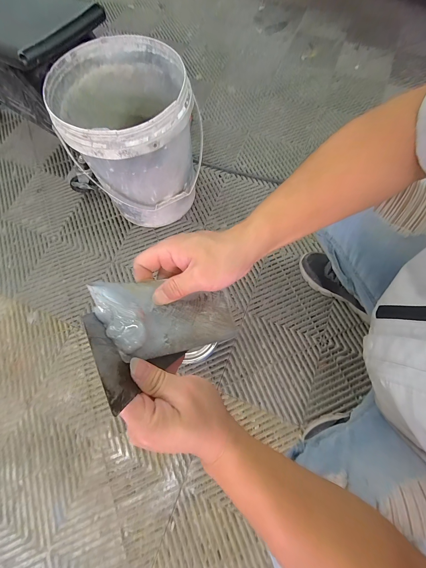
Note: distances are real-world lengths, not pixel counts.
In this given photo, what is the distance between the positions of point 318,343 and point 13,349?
2.503ft

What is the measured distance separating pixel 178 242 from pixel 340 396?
0.56 metres

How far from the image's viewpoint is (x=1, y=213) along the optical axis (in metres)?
0.76

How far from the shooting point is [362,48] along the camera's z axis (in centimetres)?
96.0

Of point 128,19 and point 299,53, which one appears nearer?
point 299,53

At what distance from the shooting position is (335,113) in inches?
34.64

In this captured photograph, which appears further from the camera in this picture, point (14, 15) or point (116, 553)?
point (14, 15)

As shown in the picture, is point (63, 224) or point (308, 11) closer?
point (63, 224)

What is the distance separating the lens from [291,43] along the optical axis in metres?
1.01

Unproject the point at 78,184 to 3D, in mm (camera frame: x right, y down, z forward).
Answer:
(-398, -295, 734)

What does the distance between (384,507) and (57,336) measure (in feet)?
2.28

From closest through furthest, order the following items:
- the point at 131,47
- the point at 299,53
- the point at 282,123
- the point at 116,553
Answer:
the point at 116,553 < the point at 131,47 < the point at 282,123 < the point at 299,53

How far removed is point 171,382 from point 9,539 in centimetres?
62.8

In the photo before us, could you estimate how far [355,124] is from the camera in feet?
0.78

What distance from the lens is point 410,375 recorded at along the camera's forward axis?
223 millimetres

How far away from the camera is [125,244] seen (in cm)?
72.8

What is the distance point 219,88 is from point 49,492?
4.325 feet

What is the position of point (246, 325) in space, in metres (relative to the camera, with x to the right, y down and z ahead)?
(0.086, 0.108, 0.636)

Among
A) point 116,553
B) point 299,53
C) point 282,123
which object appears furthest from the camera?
point 299,53

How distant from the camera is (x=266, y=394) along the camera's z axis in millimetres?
581

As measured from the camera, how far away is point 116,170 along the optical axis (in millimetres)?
516

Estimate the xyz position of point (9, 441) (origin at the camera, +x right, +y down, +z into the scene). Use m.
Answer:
(-0.455, 0.352, 0.553)

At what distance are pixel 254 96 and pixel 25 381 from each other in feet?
3.77
